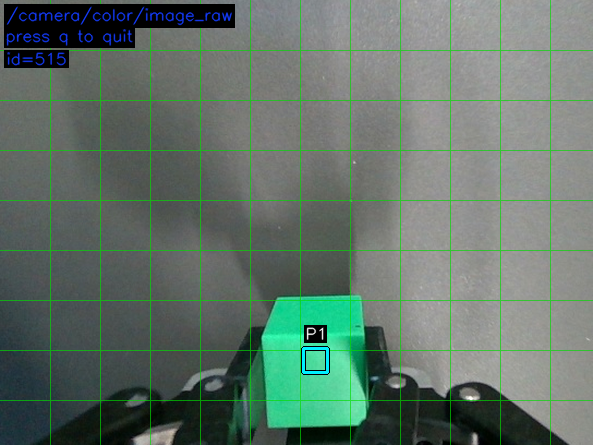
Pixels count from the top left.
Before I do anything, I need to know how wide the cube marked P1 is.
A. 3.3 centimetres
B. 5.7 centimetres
A
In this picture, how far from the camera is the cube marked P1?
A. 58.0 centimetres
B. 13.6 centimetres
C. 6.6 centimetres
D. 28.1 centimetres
B
